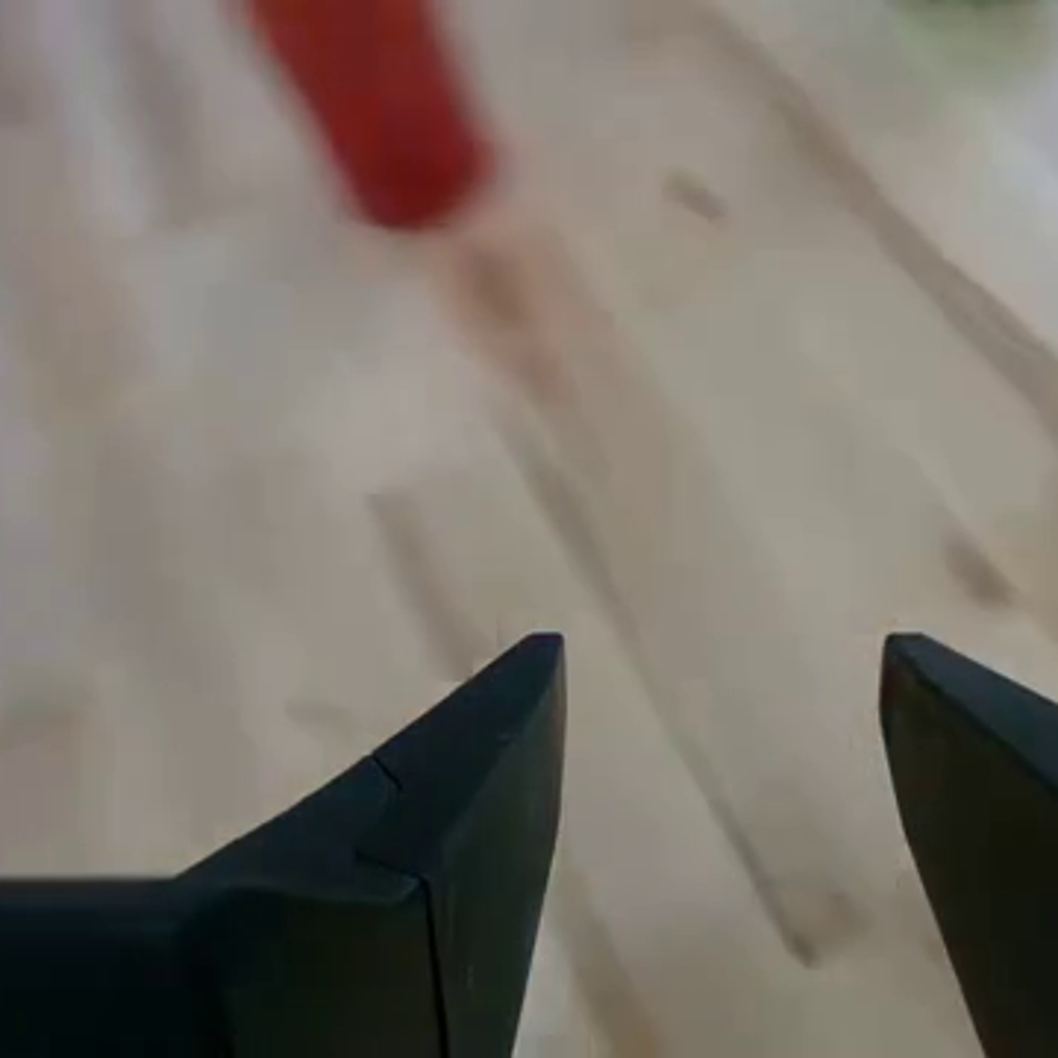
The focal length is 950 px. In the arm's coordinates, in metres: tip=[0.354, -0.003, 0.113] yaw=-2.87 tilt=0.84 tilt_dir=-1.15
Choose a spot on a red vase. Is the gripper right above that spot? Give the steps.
Red vase: pixel (357, 48)
Going straight down, the gripper lands at: (791, 831)
Error right in the image ≈ -0.096 m
Error up in the image ≈ 0.185 m
Image right, in the arm's axes = (cos(yaw), sin(yaw)) = (cos(-2.87), sin(-2.87)) = (-0.963, -0.268)
Image up, in the arm's axes = (-sin(yaw), cos(yaw)) = (0.268, -0.963)
Move = error right × image right + error up × image up = -0.096 × (-0.963, -0.268) + 0.185 × (0.268, -0.963) = (0.142, -0.152) m
Target = tip + move = (0.354, -0.003) + (0.142, -0.152) = (0.496, -0.155) m
Distance to move = √(0.142² + (-0.152)²) = 0.208 m
Lined up (within 0.02 m)? 0.208 ≥ 0.02, so no
